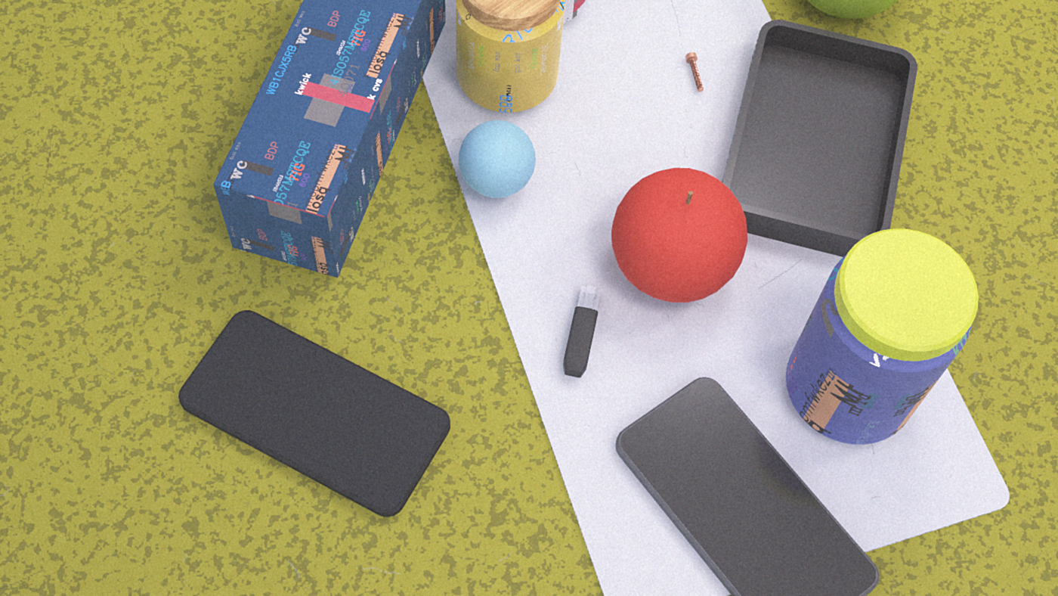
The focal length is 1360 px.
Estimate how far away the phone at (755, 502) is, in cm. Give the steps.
Actual size ≈ 7.2 cm
Endpoints: (698, 553), (793, 470)
Size in the image = √((793 - 698)² + (553 - 470)²) = 126 px
Distance from the camera = focal length · actual size / size in the image = 1360 · 7.2 / 126 = 77.7 cm
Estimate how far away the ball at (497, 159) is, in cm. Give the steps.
Actual size ≈ 4.5 cm
Endpoints: (469, 131), (524, 186)
Size in the image = √((524 - 469)² + (186 - 131)²) = 78 px
Distance from the camera = focal length · actual size / size in the image = 1360 · 4.5 / 78 = 78.5 cm
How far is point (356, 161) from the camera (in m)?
0.765
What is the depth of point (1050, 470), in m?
0.763
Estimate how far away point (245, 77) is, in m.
0.866
